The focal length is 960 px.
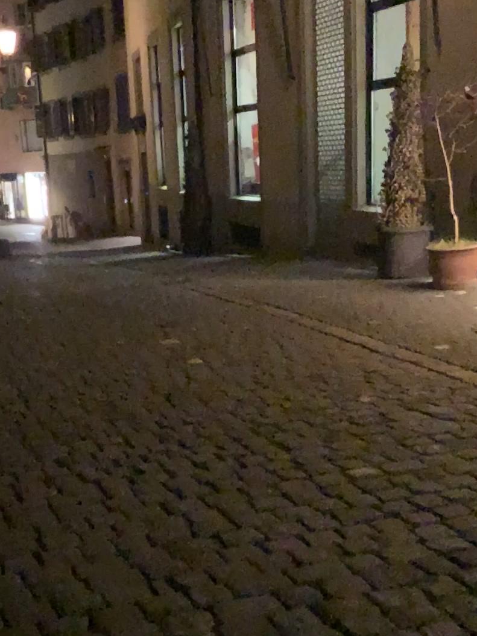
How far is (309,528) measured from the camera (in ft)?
11.1

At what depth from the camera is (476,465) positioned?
13.3 feet

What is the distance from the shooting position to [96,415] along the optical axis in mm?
4881

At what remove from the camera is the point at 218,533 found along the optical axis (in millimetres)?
3353

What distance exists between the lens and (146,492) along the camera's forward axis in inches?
149

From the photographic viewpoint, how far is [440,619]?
269cm

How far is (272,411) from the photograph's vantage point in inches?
193
